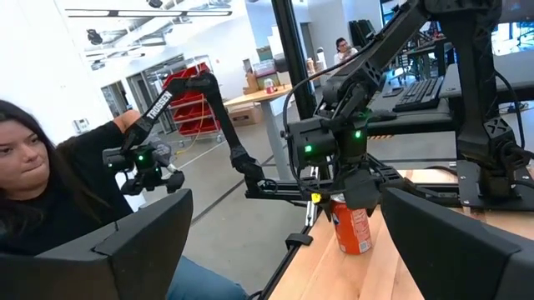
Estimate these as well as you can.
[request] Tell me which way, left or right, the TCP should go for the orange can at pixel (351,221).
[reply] right
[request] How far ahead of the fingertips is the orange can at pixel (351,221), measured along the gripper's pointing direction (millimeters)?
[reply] 326mm
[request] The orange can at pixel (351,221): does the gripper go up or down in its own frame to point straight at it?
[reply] down
